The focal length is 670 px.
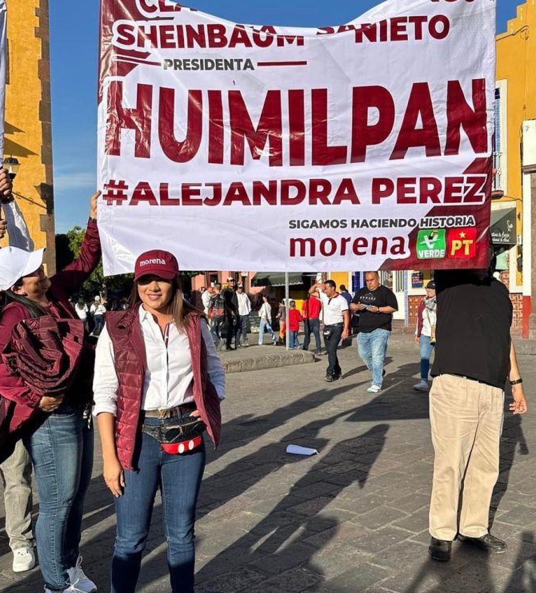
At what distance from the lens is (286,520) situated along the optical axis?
4.83m

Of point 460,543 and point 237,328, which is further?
point 237,328

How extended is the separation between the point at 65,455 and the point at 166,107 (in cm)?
195

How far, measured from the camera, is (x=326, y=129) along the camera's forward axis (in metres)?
3.74

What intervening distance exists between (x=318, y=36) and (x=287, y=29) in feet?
0.60

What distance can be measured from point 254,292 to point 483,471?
1296 inches

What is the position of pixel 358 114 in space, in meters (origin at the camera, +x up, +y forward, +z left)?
(1.01, 3.73, -0.51)

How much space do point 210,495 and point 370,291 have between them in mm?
6051

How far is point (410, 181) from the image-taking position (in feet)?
12.1

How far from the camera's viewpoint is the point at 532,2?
2171 cm

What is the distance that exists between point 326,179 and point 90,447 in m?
1.98

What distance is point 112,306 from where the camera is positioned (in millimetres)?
24393

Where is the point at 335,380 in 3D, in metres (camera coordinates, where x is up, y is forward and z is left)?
(-1.56, 12.38, -1.25)

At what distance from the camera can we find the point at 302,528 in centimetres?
465

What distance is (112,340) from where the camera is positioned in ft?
9.71

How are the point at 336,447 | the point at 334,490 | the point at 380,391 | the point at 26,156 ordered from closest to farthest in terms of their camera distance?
the point at 334,490 → the point at 336,447 → the point at 380,391 → the point at 26,156

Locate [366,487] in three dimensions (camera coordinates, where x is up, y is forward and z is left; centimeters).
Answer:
(-158, 554, -82)

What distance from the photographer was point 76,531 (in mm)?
3630

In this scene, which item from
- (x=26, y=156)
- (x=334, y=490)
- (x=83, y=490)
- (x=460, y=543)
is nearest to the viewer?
(x=83, y=490)

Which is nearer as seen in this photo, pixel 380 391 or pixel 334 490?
pixel 334 490

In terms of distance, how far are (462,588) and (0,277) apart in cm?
300

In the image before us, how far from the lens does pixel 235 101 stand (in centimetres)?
377

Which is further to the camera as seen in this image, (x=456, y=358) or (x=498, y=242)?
(x=498, y=242)
